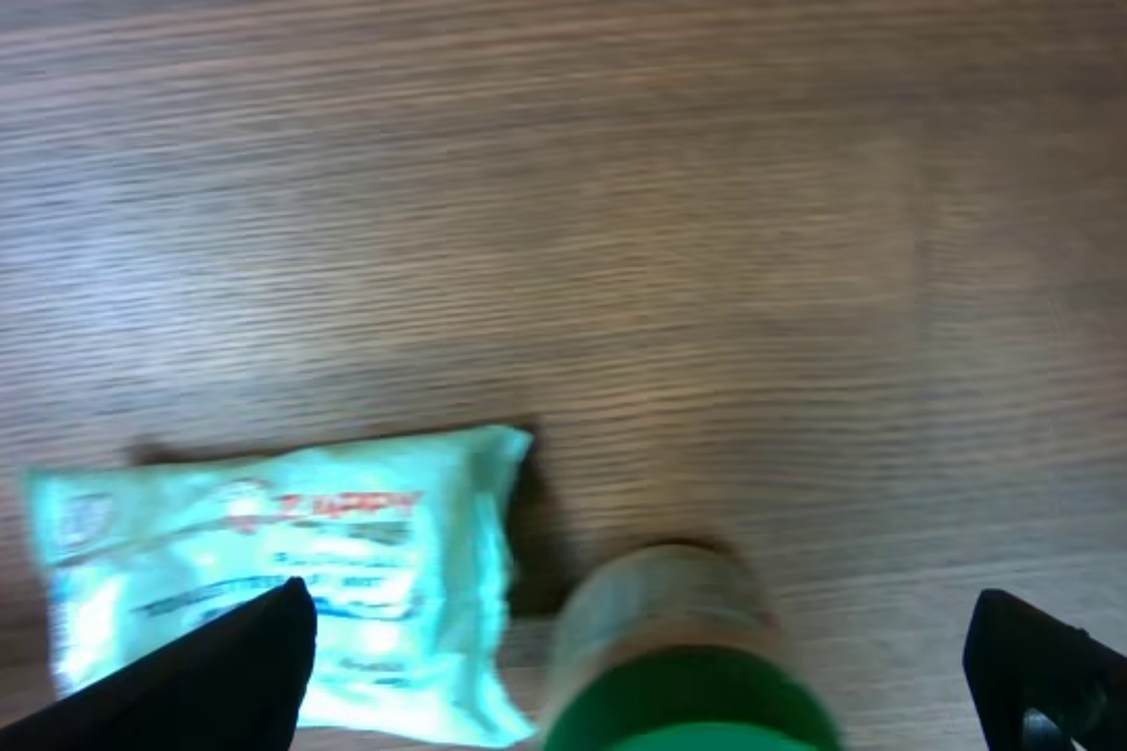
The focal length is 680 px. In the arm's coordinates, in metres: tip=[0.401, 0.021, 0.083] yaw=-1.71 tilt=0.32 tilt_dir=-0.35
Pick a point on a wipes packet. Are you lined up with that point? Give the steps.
Wipes packet: at (366, 518)
Going straight down, the gripper lands at: (618, 458)
Offset right in the image ~ -0.061 m
Offset up in the image ~ -0.009 m
Image right, in the arm's axes = (cos(yaw), sin(yaw)) = (cos(-1.71), sin(-1.71)) = (-0.139, -0.990)
Image up, in the arm's axes = (-sin(yaw), cos(yaw)) = (0.990, -0.139)
Move = offset right * image right + offset up * image up = -0.061 * (-0.139, -0.990) + (-0.009) * (0.990, -0.139) = (0.000, 0.062) m
Goal = tip + move = (0.401, 0.021) + (0.000, 0.062) = (0.401, 0.083) m
Distance to move = sqrt(0.000**2 + 0.062**2) = 0.062 m
Lined up (within 0.02 m)? 0.062 >= 0.02, so no
